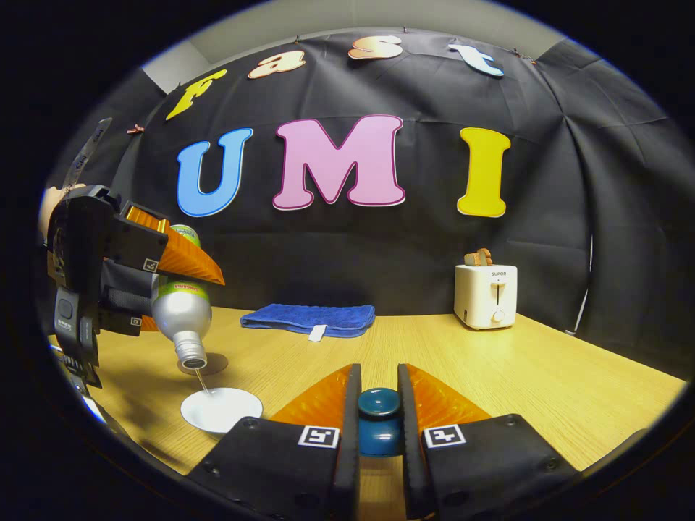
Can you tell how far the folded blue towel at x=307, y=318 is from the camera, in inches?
24.2 in

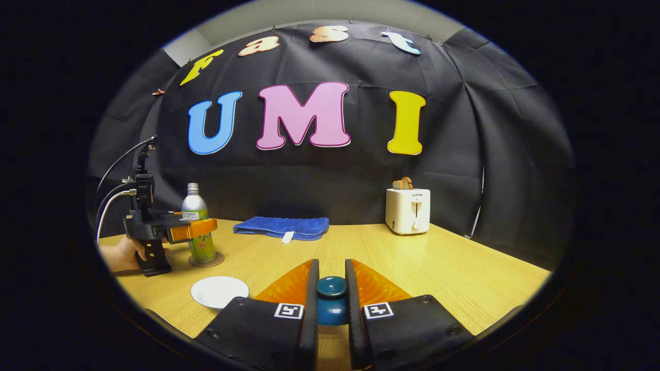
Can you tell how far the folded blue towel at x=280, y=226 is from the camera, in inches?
23.5 in

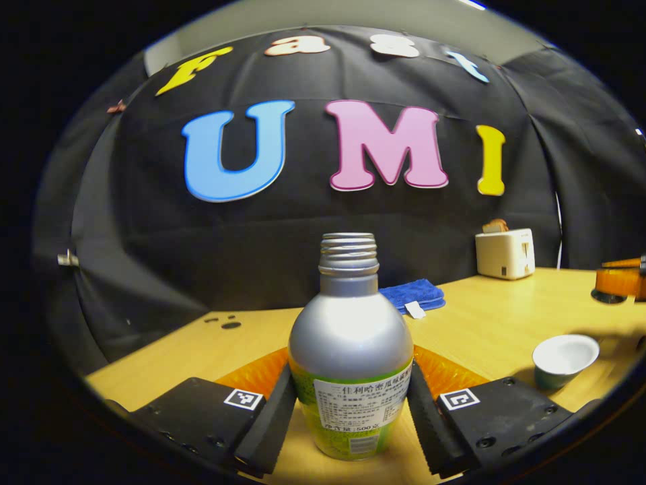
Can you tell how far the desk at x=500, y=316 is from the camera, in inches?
11.0 in

